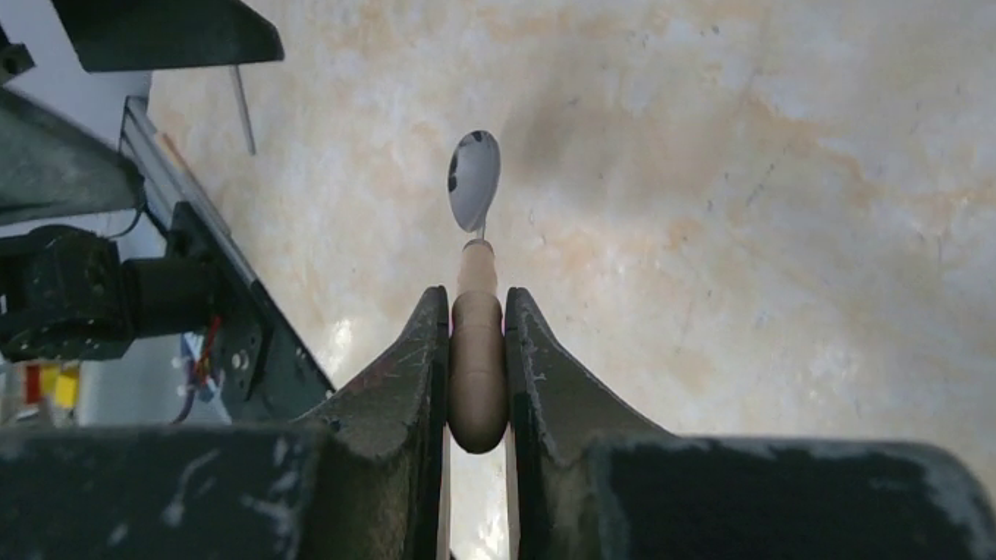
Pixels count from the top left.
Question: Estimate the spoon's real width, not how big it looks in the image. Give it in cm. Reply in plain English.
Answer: The spoon is roughly 1.9 cm across.

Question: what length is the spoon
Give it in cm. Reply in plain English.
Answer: The longest visible dimension of the spoon is 3.8 cm.

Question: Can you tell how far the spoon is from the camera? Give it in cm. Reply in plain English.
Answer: The picture puts the spoon at a depth of 22.6 cm.

